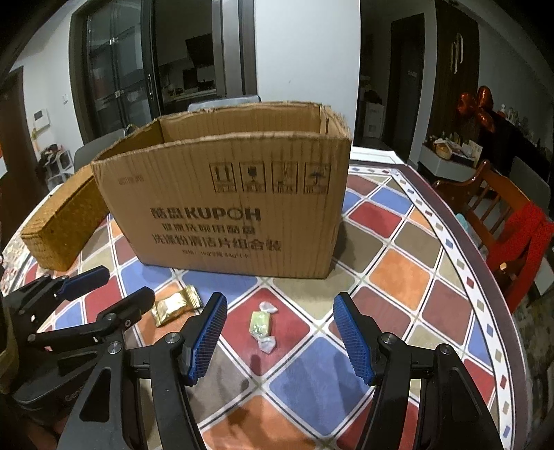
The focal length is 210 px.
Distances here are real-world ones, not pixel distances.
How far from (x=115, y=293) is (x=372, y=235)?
34.8cm

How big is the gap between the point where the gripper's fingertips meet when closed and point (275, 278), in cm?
9.8

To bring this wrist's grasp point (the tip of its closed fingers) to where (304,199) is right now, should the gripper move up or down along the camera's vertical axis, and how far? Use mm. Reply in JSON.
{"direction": "up", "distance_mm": 64}

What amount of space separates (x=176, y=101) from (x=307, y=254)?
11.784 ft

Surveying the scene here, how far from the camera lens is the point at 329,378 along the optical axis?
14.8 centimetres

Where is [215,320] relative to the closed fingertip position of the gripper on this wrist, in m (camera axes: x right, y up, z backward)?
(-0.033, -0.004, 0.032)

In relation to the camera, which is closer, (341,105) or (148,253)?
(148,253)

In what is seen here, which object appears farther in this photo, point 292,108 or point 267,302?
point 292,108

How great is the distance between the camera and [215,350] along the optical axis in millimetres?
168

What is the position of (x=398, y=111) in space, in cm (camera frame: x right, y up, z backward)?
(169.1, 181.1, -230.8)

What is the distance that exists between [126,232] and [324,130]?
0.826 feet

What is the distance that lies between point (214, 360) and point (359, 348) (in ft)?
0.456

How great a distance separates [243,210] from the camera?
16.1 centimetres

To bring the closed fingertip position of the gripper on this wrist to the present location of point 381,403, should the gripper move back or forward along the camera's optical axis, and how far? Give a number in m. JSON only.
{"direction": "back", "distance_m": 0.084}

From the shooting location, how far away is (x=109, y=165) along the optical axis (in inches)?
5.24

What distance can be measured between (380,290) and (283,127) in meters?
0.224

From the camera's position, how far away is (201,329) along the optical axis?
8.3 cm

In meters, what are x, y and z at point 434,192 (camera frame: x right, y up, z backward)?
(0.326, 0.098, -0.359)

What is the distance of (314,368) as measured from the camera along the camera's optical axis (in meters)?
0.156

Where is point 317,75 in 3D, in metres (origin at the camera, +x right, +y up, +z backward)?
(0.213, 0.927, -0.944)

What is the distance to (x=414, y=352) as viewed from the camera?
6.6 cm

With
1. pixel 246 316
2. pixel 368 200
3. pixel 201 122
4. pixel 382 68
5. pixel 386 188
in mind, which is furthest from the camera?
pixel 382 68

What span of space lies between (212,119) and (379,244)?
0.273 metres

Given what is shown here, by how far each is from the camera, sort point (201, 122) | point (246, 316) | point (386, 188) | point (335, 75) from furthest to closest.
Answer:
point (335, 75) > point (386, 188) > point (201, 122) > point (246, 316)

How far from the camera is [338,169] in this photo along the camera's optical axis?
0.429 feet

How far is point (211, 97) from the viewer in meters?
2.575

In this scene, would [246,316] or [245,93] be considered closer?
[246,316]
